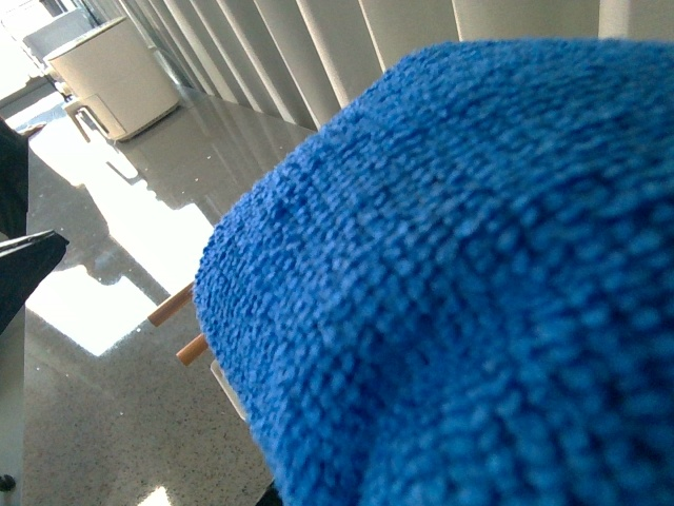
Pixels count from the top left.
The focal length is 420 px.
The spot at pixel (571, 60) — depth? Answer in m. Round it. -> 0.07 metres
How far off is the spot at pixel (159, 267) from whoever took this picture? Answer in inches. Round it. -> 29 inches
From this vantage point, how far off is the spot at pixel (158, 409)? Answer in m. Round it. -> 0.50 metres
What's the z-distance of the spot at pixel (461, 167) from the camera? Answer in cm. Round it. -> 6 centimetres
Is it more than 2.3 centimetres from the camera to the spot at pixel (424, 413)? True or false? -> True
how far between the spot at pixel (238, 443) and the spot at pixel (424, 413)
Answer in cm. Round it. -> 42 centimetres
